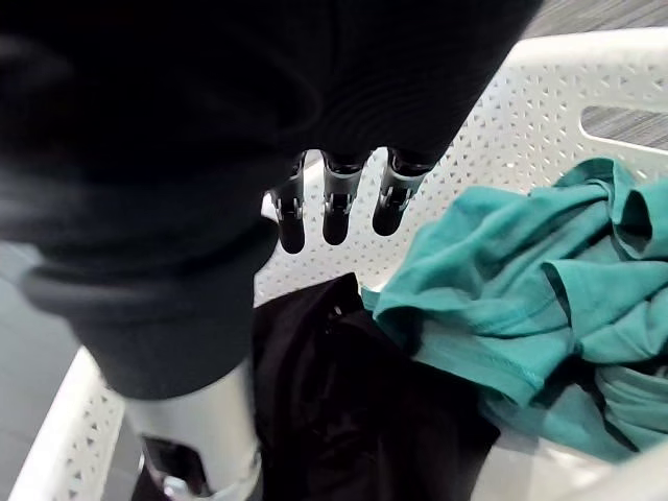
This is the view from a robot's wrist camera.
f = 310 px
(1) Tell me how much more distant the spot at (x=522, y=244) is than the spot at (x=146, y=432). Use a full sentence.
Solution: Measured from the camera, the spot at (x=522, y=244) sits behind the spot at (x=146, y=432) by 12.4 centimeters.
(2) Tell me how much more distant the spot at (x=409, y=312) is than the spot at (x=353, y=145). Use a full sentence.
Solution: Measured from the camera, the spot at (x=409, y=312) sits behind the spot at (x=353, y=145) by 13.3 centimeters.
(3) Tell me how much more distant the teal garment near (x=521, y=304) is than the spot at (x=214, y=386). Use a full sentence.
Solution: Measured from the camera, the teal garment near (x=521, y=304) sits behind the spot at (x=214, y=386) by 11.2 centimeters.
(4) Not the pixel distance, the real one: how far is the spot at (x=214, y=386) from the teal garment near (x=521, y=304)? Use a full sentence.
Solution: Between the spot at (x=214, y=386) and the teal garment near (x=521, y=304), the distance is 17.6 centimeters.
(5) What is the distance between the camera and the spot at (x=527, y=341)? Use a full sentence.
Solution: The image puts the spot at (x=527, y=341) at a depth of 17.3 centimeters.
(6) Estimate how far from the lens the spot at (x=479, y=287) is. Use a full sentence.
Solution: Along the camera's viewing axis, the spot at (x=479, y=287) is 19.7 centimeters out.
